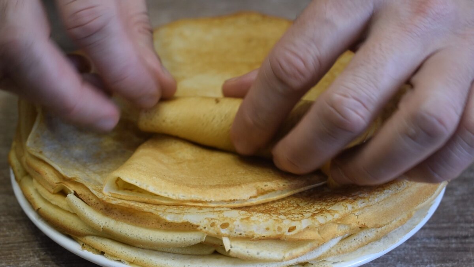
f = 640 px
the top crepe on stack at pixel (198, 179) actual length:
20 centimetres
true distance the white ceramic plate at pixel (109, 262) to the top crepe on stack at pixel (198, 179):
6 centimetres
